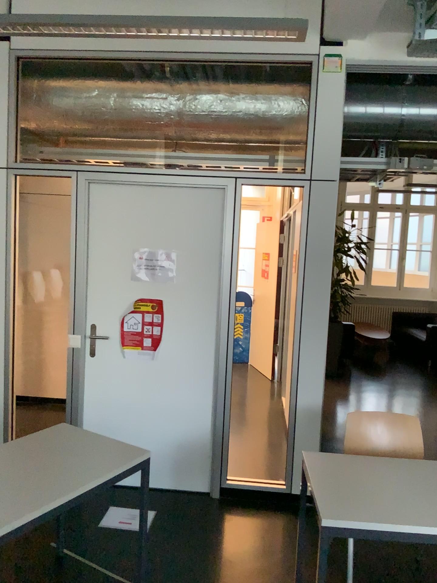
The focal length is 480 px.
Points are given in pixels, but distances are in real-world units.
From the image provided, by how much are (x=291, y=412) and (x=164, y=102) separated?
2.31 metres

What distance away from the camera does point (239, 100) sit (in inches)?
131

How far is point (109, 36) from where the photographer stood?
2.29 metres

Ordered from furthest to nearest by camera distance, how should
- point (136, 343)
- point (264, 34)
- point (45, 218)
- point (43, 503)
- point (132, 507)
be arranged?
point (45, 218)
point (136, 343)
point (132, 507)
point (264, 34)
point (43, 503)

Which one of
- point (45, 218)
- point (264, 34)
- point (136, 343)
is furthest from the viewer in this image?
point (45, 218)

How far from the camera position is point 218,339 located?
3195mm

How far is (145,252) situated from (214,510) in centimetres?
173

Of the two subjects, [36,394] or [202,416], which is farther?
[36,394]

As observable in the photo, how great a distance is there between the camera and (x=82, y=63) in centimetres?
329

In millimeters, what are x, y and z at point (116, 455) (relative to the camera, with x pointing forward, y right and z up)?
(2197, -461, -772)

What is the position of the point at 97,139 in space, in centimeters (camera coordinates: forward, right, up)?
(361, -89, 109)

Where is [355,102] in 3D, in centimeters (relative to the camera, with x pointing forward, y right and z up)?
(331, 94, 125)

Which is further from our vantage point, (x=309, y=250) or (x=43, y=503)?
(x=309, y=250)

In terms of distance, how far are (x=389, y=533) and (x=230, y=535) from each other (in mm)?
1381

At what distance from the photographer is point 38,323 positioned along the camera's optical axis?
4824 millimetres

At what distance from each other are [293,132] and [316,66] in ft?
1.79

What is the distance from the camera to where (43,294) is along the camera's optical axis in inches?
194

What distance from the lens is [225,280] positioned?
315 cm

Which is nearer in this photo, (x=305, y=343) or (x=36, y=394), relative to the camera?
(x=305, y=343)

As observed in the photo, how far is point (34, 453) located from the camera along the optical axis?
7.03ft

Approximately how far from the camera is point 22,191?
4430 millimetres

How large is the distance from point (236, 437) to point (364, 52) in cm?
319

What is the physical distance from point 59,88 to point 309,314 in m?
2.35
